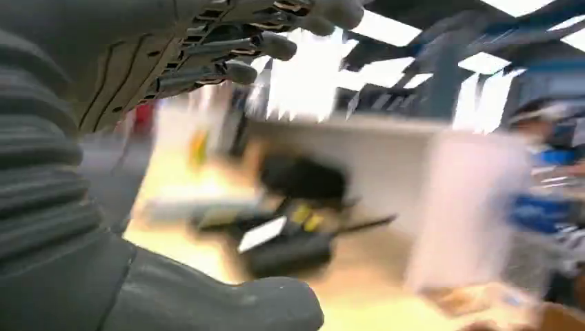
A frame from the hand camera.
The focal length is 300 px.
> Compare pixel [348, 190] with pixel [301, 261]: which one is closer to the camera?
pixel [301, 261]
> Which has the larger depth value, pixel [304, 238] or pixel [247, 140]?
pixel [247, 140]
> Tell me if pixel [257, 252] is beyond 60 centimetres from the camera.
no
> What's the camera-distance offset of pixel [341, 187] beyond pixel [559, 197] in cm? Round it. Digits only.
44
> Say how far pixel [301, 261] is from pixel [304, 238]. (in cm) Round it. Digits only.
4
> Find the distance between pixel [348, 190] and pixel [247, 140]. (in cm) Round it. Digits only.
78
